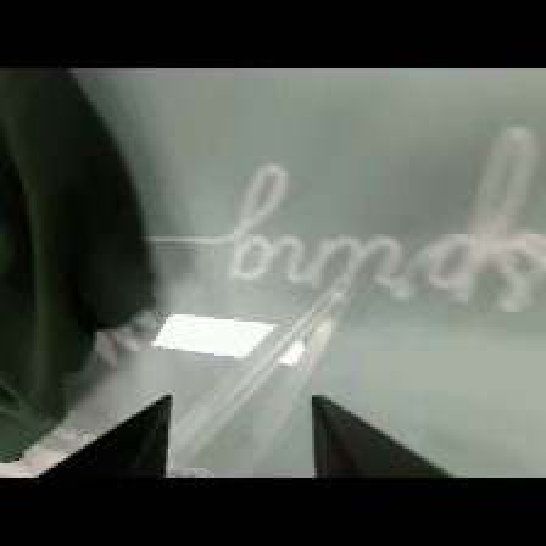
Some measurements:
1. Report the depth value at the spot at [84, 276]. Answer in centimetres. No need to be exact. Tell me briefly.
22 cm from the camera.
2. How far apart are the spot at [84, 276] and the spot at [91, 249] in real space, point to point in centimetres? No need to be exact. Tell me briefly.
1 cm
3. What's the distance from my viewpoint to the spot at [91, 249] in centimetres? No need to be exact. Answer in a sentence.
That's 21 cm.
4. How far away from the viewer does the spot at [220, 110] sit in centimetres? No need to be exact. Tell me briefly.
Roughly 17 cm.
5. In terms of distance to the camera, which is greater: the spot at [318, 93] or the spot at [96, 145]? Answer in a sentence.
The spot at [96, 145] is further.
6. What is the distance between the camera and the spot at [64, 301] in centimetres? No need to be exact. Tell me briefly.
Roughly 22 cm.
